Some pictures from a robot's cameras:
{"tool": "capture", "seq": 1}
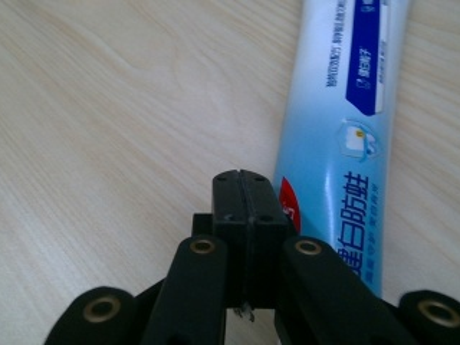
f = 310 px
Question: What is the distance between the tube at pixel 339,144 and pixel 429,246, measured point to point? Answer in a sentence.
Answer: The real-world distance between the tube at pixel 339,144 and pixel 429,246 is approximately 5.4 cm.

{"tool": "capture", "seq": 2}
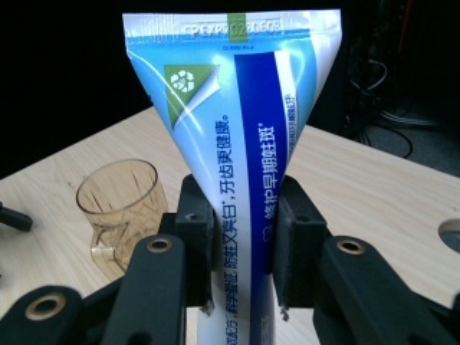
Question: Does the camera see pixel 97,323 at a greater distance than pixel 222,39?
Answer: No

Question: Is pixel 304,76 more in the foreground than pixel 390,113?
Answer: Yes

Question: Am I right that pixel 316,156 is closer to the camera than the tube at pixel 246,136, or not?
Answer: No

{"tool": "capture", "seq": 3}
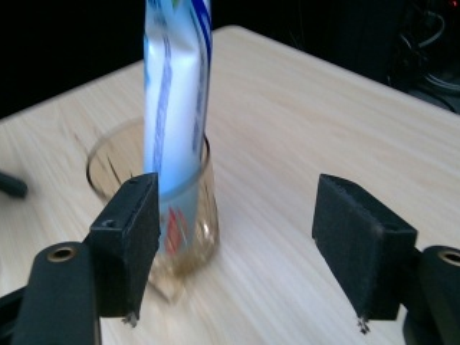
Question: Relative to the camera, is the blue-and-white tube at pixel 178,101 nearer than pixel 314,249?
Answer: Yes

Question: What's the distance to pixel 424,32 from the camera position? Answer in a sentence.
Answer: In camera coordinates, pixel 424,32 has a depth of 130.9 cm.

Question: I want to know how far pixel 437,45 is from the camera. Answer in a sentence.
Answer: The distance between the camera and pixel 437,45 comes out to 135.4 cm.

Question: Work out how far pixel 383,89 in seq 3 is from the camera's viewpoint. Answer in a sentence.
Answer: Pixel 383,89 in seq 3 has a depth from the camera of 38.1 cm.

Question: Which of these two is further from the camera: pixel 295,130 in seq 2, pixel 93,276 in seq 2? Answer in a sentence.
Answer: Comparing pixel 295,130 in seq 2 with pixel 93,276 in seq 2, the object at greater depth is pixel 93,276 in seq 2.

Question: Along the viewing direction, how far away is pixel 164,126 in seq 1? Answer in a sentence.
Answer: The distance from the camera to pixel 164,126 in seq 1 is 15.0 cm.

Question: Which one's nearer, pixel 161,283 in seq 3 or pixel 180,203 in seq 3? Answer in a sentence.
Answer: The nearer to the camera, of pixel 161,283 in seq 3 and pixel 180,203 in seq 3, is pixel 180,203 in seq 3.

